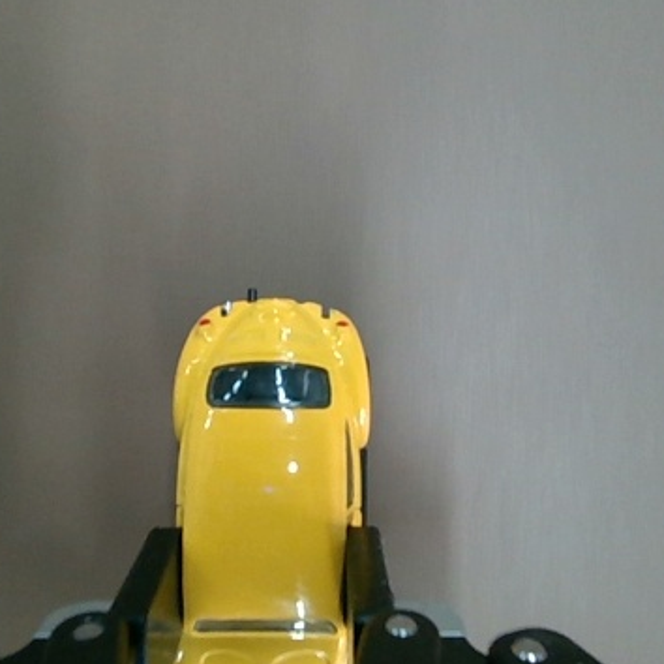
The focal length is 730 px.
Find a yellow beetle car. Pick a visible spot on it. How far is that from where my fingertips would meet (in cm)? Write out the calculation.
Where the fingertips would meet: at (262, 568), depth ≈ 16.4 cm
Yellow beetle car: at (271, 389), depth ≈ 14.9 cm
Ahead = object depth − fingertip depth = 14.9 − 16.4 = -1.5 cm
Right of the fingertips ≈ 0.3 cm
Down from the fingertips ≈ -4.3 cm
Distance = √(ahead² + right² + down²) = √((-1.5)² + 0.3² + (-4.3)²) = 4.6 cm
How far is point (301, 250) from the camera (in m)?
0.202
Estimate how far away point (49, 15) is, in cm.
20.9
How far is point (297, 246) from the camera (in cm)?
20.2
